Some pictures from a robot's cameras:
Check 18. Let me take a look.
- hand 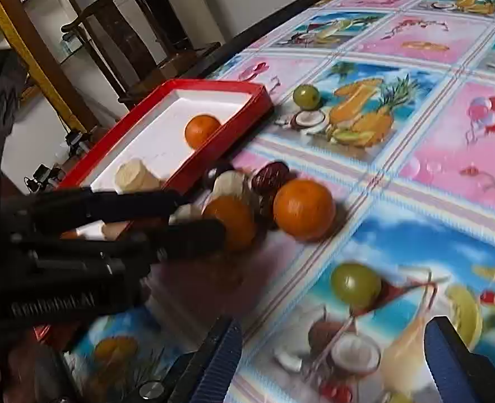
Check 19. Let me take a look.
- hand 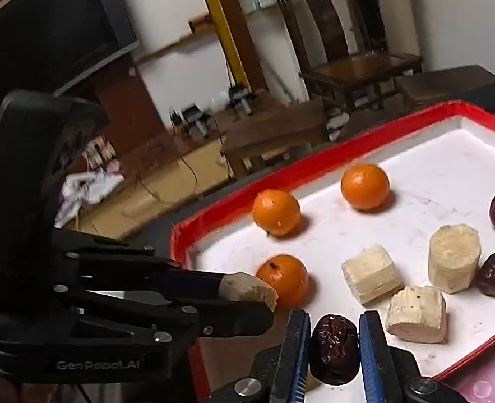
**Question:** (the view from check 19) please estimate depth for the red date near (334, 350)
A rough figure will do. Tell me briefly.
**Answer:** Roughly 0.11 metres from the viewpoint.

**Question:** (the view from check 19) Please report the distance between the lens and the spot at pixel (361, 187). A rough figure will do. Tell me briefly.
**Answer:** Estimated at 0.24 metres.

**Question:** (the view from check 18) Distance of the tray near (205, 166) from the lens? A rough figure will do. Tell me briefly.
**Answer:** Its depth is about 0.29 metres.

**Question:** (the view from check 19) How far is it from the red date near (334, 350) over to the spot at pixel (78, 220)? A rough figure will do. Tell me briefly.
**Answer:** Looks like 1.83 metres.

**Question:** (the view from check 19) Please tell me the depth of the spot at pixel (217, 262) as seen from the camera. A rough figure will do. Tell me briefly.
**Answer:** It's 0.28 metres away.

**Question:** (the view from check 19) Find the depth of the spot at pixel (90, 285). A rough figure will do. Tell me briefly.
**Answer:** It's 0.18 metres away.

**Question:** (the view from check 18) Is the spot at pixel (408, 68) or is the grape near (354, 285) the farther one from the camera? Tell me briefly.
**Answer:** The spot at pixel (408, 68) is the more distant one.

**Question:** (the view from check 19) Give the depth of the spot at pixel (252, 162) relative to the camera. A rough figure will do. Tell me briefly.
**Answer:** It's 1.40 metres away.

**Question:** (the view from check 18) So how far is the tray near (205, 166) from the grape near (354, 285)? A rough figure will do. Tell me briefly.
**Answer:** Roughly 0.18 metres.

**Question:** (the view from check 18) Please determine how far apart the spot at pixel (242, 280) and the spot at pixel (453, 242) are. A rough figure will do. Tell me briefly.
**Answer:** I get 0.13 metres.

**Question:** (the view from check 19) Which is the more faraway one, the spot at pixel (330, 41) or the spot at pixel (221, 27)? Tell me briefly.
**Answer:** The spot at pixel (221, 27) is the farther one.

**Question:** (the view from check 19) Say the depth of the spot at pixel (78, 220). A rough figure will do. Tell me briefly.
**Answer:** That's 1.68 metres.

